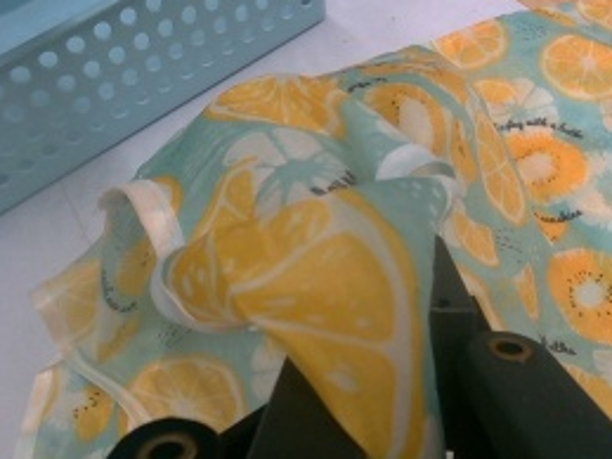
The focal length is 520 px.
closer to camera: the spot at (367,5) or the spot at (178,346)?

the spot at (178,346)

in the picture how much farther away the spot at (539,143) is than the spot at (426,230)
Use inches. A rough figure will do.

about 7 inches

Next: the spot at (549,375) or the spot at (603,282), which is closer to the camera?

the spot at (549,375)

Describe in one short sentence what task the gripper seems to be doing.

The gripper seems to be picking up or handling a patterned cloth.

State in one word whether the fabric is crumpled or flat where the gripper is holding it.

Crumpled

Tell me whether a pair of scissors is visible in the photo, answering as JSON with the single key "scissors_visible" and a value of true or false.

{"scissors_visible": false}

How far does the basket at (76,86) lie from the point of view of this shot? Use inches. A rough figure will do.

about 11 inches

